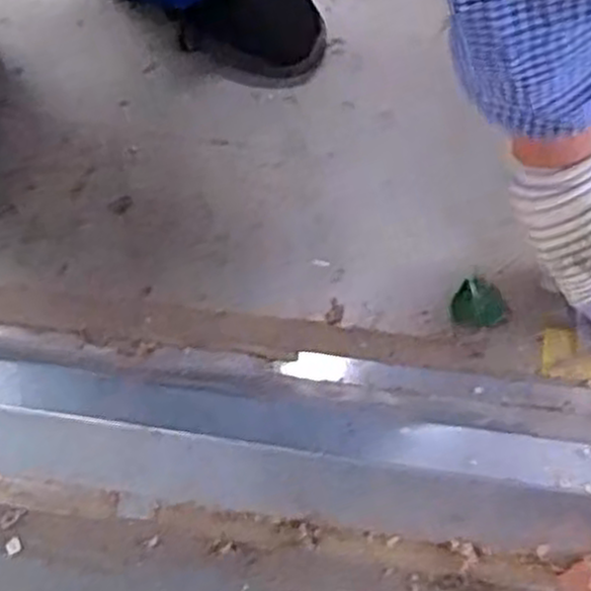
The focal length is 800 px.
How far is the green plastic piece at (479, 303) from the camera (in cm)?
56.4
